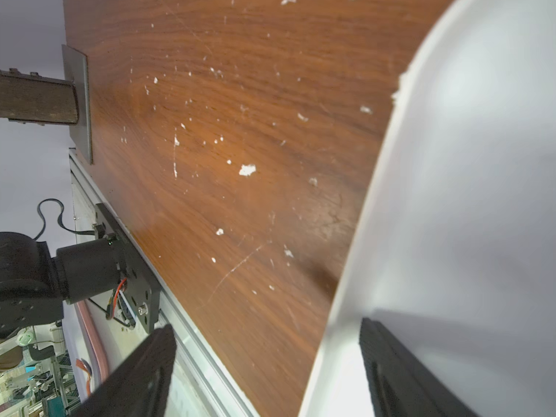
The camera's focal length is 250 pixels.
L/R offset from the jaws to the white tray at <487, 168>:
right by 0.062 m
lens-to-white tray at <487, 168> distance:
0.066 m
